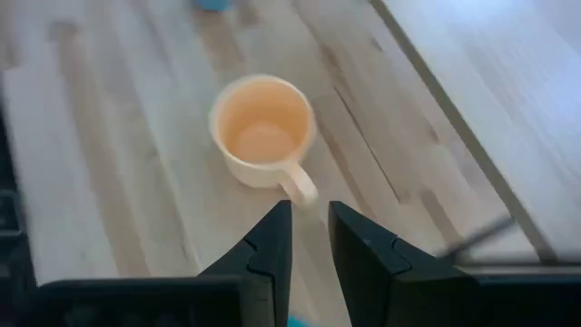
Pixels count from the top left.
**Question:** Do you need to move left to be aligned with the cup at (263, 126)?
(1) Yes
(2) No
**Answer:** 1

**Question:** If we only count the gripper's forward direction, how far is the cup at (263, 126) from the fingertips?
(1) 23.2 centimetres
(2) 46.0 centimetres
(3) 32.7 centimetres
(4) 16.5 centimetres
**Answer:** 1

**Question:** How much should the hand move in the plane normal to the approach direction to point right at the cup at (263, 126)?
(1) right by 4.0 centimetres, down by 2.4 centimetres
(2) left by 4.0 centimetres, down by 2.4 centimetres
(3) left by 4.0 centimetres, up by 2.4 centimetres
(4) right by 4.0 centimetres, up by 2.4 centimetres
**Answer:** 2

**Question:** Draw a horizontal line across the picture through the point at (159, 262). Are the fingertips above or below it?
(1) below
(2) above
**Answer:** 2

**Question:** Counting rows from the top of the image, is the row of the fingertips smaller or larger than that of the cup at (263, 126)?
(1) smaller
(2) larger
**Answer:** 2

